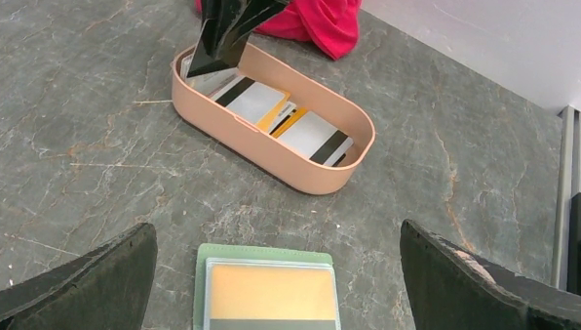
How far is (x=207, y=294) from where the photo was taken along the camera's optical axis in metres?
0.271

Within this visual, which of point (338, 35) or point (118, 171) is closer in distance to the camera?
point (118, 171)

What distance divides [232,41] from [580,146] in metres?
0.488

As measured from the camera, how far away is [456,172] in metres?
0.456

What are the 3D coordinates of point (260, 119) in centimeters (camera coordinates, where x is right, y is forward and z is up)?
(-2.8, 39.8, 4.2)

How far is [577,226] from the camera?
43.9cm

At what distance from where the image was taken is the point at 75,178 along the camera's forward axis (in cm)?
31.9

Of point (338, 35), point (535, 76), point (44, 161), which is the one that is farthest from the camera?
point (535, 76)

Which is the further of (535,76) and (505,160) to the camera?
(535,76)

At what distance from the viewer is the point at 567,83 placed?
618 millimetres

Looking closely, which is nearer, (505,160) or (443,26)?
(505,160)

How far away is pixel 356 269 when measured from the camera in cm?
33.8

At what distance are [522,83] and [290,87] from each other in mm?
417

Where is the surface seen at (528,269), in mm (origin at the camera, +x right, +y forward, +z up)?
(222, 391, -98)

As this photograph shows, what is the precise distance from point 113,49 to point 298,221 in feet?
0.859

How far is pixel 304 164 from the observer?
34.2 cm

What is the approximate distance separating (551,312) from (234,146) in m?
0.314

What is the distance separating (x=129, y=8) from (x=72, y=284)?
467 millimetres

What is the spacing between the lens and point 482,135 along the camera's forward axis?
1.702 ft

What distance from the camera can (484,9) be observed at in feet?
2.006

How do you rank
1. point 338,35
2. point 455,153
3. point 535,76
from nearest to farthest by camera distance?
point 455,153 → point 338,35 → point 535,76

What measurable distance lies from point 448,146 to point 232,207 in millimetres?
273

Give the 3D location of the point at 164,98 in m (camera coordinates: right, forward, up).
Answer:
(-0.121, 0.404, 0.064)
